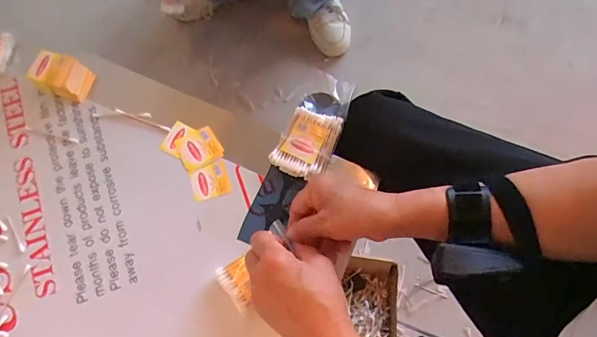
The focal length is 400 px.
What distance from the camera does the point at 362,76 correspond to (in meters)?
1.07

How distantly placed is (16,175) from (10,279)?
120mm

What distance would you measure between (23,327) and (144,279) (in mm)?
132

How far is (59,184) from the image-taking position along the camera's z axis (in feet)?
1.52

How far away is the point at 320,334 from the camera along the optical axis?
0.31 metres

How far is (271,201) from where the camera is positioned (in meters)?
0.46

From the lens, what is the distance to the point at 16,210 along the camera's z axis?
17.94 inches

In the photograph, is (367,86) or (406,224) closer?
(406,224)

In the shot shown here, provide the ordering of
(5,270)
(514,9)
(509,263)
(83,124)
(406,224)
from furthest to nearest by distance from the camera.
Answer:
(514,9) > (83,124) > (5,270) > (406,224) > (509,263)

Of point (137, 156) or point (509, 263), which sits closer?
point (509, 263)

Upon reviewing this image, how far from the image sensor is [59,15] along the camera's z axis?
141.1cm

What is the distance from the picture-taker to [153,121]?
482mm

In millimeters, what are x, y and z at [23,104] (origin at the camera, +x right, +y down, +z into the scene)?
(-343, -79, 495)

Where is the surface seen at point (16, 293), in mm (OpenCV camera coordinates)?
(-305, 135, 428)

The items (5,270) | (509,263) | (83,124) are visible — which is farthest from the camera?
(83,124)

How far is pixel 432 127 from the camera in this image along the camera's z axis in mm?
452

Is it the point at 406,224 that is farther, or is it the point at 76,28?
the point at 76,28

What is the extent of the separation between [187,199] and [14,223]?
197mm

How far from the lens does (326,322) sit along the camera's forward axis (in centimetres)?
32.0

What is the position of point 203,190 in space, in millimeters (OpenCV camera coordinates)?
(-109, 26, 458)

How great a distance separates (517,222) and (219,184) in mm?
305

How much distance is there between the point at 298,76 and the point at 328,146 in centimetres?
70.7

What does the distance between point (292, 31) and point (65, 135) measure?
2.263 feet
